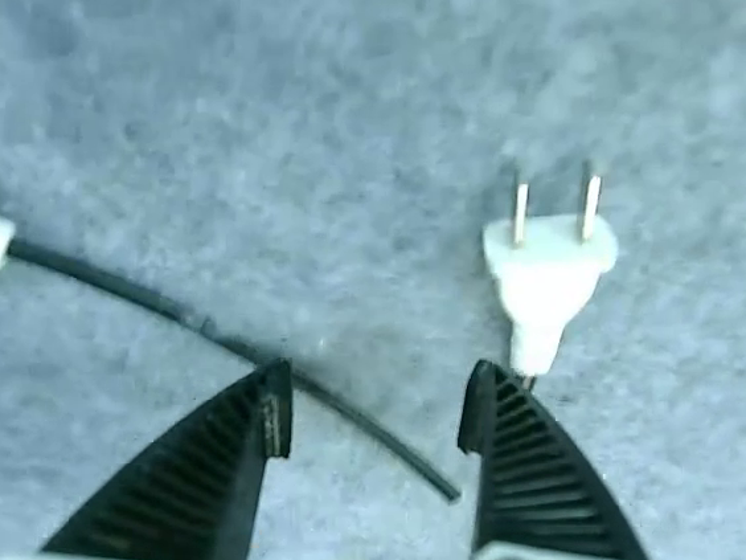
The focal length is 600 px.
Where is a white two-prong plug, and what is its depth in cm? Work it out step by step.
Pixel: (548, 270)
Edges: (496, 287), (616, 257)
Apparent size = √((616 − 496)² + (287 − 257)²) = 124 px
True size ≈ 2.4 cm
Distance = focal length × true size / apparent size = 600 × 2.4 / 124 = 11.6 cm
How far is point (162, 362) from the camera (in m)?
0.159
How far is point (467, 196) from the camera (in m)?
0.119
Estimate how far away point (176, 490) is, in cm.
9.0
